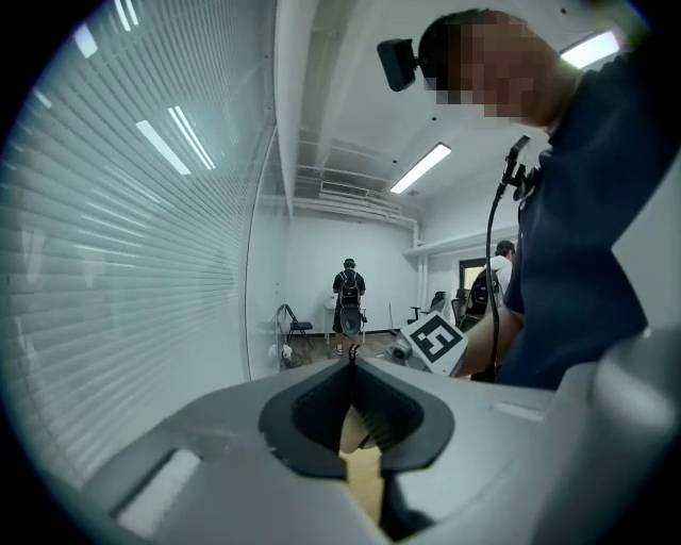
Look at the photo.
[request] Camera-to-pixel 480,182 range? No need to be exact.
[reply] about 2.1 m
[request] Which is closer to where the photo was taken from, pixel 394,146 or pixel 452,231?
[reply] pixel 394,146
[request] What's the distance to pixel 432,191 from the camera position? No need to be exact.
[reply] about 3.0 m
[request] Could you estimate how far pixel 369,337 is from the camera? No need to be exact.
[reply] about 3.3 m
